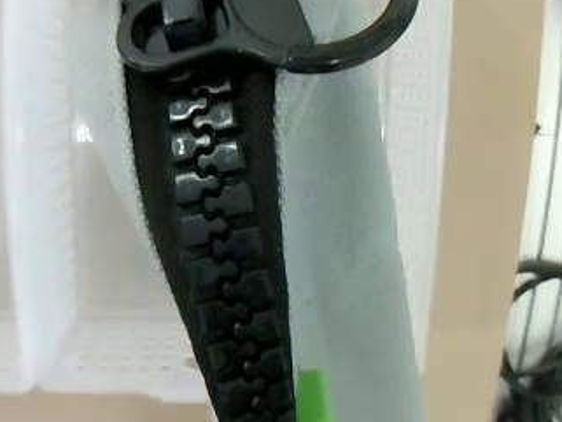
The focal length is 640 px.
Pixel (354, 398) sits 18.0 cm from the camera.
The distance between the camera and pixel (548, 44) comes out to 50.7 cm.
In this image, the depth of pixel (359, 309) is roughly 17.4 cm.
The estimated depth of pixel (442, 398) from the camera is 43.0 cm.
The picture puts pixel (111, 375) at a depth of 32.8 cm.
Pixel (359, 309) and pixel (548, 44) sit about 43.1 cm from each other.
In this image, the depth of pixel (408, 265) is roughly 34.8 cm.
